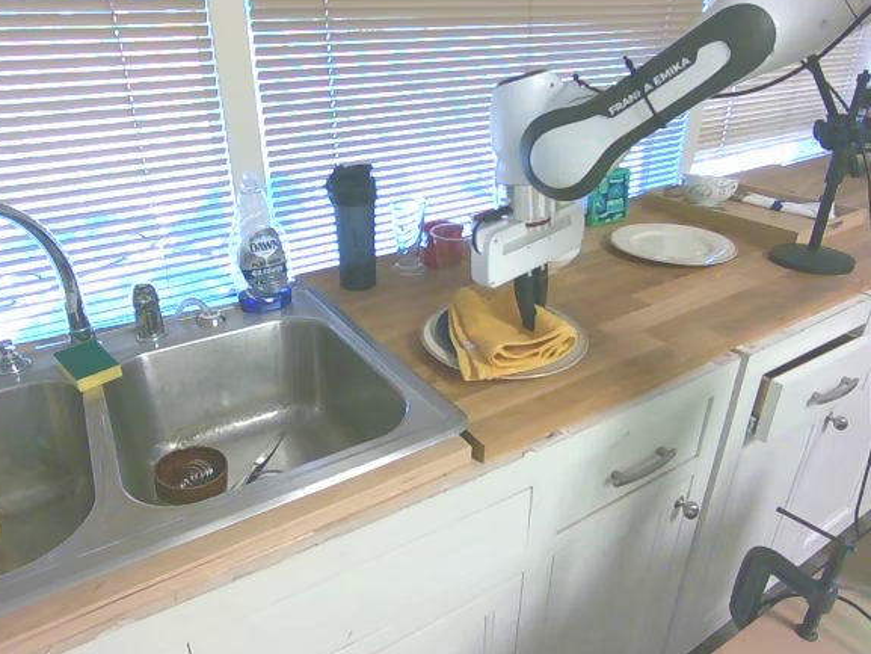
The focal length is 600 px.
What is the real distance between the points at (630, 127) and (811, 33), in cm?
16.5
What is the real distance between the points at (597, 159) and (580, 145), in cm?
2.2
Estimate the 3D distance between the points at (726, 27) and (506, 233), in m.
0.323
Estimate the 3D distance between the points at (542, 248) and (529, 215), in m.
0.072
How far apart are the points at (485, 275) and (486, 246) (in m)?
0.039
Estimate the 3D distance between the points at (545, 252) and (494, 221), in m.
0.105
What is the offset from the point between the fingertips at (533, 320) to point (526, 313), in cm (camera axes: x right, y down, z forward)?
-1.3, -1.1, -0.9
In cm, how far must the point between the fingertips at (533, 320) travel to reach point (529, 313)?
2.2
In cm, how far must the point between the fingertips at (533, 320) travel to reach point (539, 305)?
2.9
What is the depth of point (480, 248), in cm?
77.6
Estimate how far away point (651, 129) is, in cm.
59.2
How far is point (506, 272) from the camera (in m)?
0.796
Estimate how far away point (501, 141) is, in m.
0.751
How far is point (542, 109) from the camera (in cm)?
72.3
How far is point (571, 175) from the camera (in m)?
0.635
